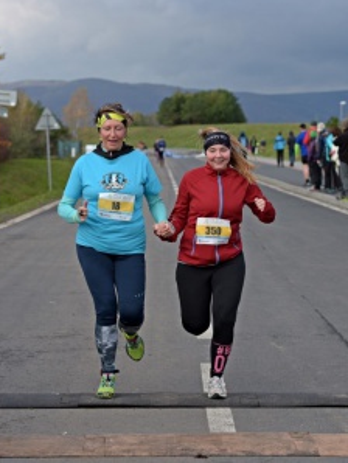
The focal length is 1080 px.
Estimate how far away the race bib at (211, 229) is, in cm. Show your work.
Endpoints: (195, 230), (231, 230)
Actual size ≈ 22.4 cm
Apparent size = 231 − 195 = 36 px
Distance = focal length × actual size / apparent size = 1080 × 22.4 / 36 = 672.0 cm
